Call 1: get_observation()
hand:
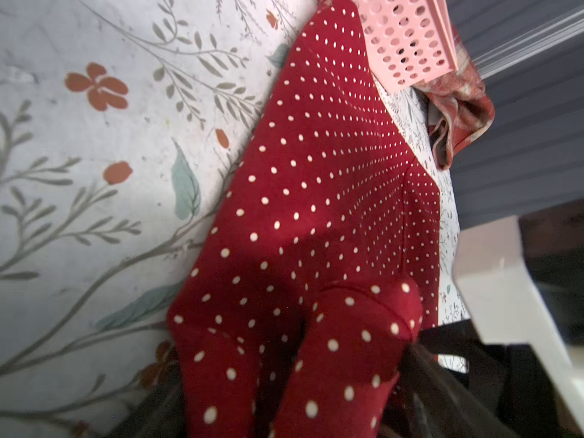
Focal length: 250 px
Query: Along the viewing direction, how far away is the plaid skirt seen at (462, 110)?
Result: 504 mm
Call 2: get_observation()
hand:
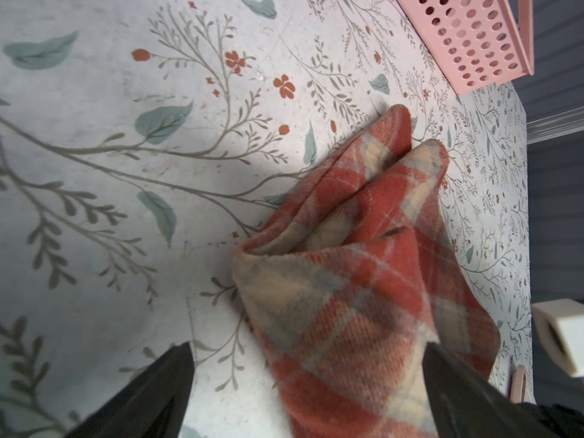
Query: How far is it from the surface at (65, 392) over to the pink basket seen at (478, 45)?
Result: 434 mm
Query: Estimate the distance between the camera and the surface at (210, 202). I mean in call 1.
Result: 113 mm
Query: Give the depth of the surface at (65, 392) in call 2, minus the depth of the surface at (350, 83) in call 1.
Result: -112 mm
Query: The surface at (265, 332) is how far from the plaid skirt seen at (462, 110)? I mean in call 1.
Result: 603 mm
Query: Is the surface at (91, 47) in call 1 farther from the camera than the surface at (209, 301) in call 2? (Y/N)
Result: N
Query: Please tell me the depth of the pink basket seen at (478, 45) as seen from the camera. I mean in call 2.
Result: 275 mm
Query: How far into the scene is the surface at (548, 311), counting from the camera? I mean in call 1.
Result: 69 mm
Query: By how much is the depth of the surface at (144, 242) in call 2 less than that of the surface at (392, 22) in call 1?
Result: 120 mm
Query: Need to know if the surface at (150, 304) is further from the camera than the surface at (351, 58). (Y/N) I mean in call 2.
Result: N
